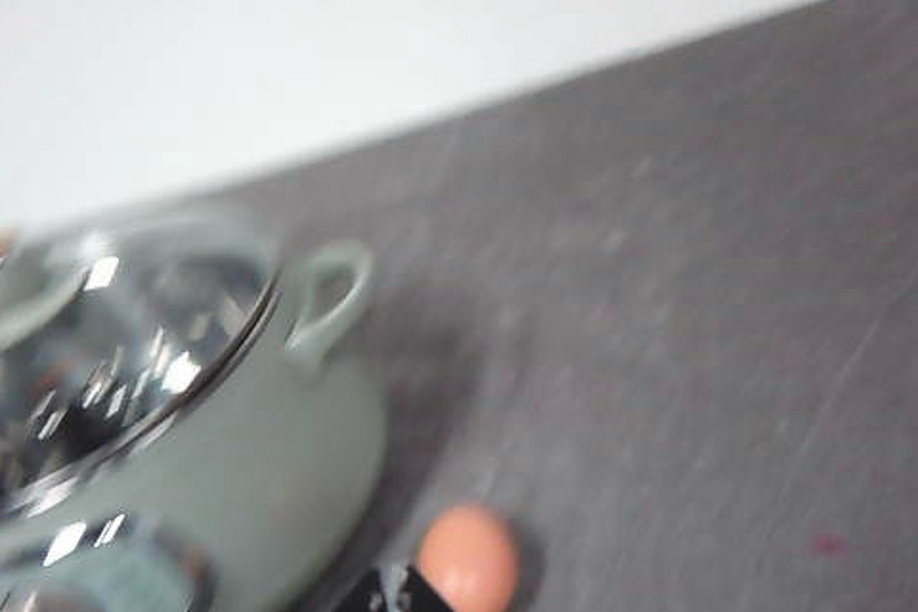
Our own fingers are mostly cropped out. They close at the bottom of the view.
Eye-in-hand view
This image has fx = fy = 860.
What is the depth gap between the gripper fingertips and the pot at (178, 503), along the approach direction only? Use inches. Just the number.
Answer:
8
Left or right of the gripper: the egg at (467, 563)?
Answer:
right
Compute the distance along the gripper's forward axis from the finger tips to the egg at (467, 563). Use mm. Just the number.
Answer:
198
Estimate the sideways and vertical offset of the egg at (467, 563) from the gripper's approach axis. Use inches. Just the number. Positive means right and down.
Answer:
[1, 4]
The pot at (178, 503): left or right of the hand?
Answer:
left
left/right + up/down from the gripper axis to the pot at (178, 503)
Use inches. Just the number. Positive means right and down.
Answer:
[-3, 3]
